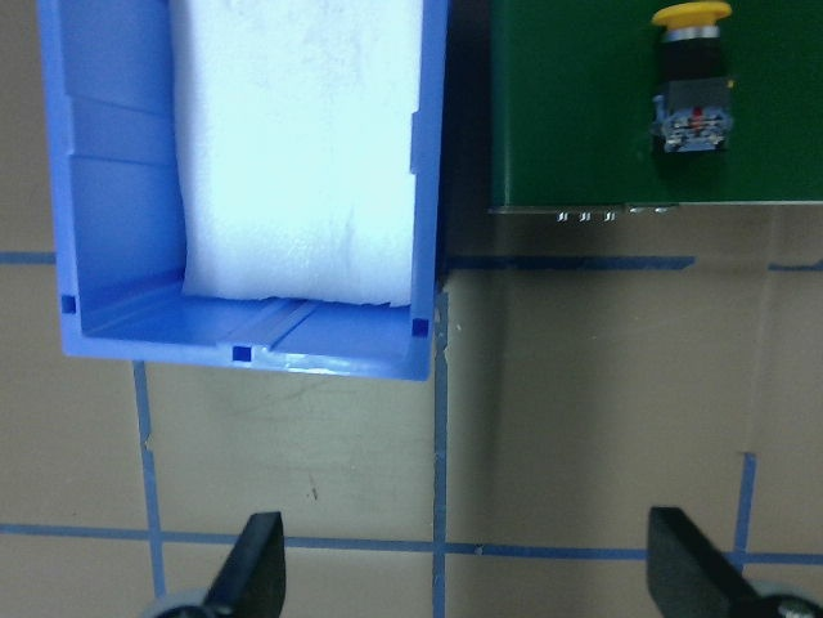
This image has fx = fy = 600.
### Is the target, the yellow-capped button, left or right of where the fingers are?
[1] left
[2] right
[2] right

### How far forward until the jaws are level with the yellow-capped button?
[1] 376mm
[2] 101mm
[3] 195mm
[3] 195mm

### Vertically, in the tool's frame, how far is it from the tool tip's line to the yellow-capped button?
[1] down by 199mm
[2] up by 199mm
[2] up by 199mm

